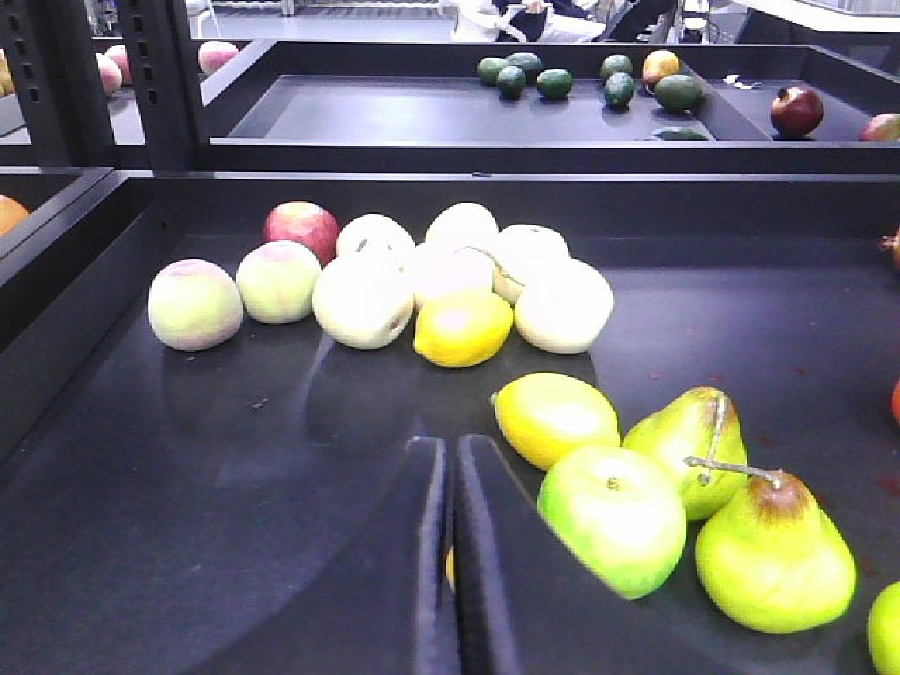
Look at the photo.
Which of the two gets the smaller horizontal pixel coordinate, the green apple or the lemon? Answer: the lemon
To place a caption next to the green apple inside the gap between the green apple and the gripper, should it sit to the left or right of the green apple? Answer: left
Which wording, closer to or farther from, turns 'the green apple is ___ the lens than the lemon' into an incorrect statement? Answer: farther from
